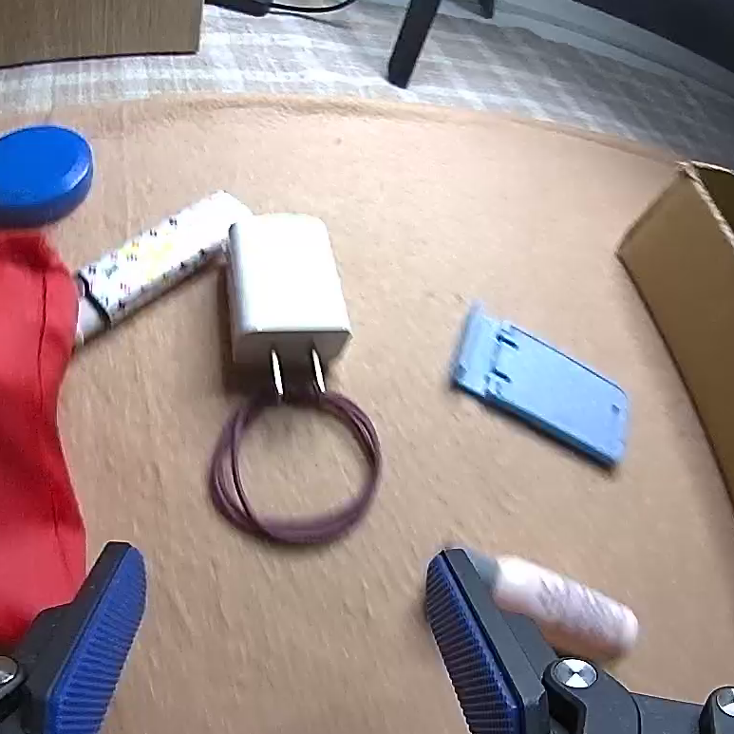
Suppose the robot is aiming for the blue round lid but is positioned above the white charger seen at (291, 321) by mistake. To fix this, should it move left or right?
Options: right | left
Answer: left
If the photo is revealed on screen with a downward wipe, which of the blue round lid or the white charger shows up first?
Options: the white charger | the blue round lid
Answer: the blue round lid
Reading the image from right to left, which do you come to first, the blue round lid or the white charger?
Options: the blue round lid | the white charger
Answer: the white charger
